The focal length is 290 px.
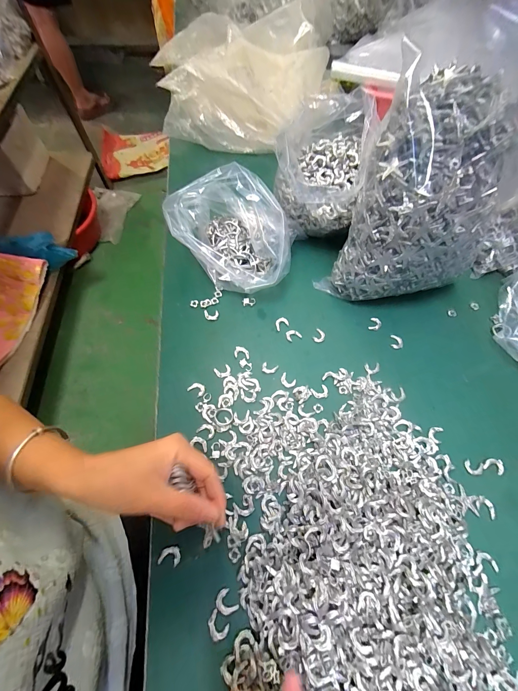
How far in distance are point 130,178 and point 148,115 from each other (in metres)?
0.654

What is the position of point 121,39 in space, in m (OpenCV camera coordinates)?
(-0.875, -1.941, 1.855)

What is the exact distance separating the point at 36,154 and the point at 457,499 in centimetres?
176.1

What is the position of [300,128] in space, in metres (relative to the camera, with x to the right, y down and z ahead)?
(0.053, -0.280, 0.376)

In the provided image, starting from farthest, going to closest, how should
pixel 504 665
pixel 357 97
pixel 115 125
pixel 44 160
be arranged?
1. pixel 115 125
2. pixel 44 160
3. pixel 357 97
4. pixel 504 665

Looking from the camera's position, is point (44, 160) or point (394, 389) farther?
point (44, 160)

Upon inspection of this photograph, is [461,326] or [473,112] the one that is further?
[461,326]

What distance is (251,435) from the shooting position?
1.021 ft

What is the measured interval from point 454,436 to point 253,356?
24.0 centimetres

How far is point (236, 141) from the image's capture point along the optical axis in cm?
52.5

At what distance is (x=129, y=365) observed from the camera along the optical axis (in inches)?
42.66

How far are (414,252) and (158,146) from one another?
180.9 cm

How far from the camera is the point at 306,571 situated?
0.246 m

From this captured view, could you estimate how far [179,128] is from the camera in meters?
0.536

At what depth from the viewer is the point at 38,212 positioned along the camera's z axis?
1.214 m

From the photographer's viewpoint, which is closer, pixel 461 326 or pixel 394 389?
pixel 394 389

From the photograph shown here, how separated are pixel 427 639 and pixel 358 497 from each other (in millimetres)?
106

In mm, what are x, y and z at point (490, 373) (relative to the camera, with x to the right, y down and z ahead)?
(279, 34, 351)

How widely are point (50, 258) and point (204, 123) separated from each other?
784 millimetres

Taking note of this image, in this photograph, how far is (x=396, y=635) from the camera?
0.733 feet

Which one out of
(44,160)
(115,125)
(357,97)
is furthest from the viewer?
(115,125)

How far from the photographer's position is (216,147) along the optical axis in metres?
0.543

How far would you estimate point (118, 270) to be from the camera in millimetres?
1372
